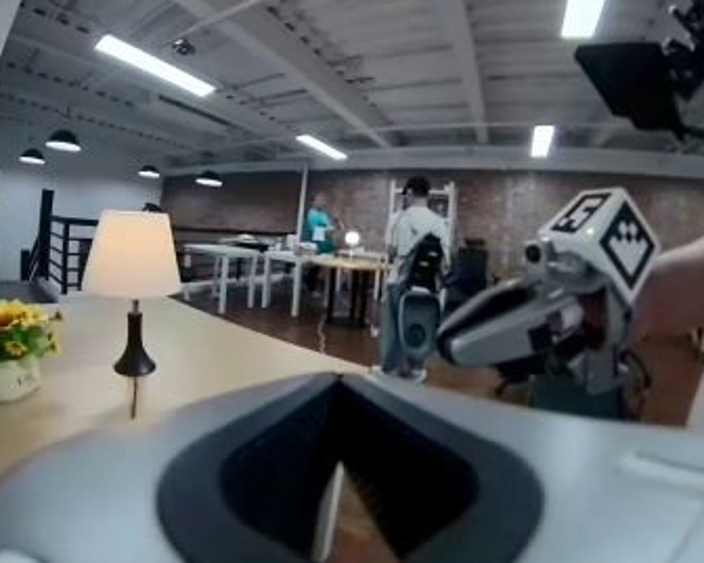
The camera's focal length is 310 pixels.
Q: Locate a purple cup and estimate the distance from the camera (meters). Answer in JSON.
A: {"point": null, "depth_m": null}
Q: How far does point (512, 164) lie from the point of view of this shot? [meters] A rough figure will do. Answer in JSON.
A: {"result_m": 4.4}
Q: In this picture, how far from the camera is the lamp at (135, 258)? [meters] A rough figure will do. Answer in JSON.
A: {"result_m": 0.5}
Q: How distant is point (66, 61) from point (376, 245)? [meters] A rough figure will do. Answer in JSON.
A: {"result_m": 5.2}
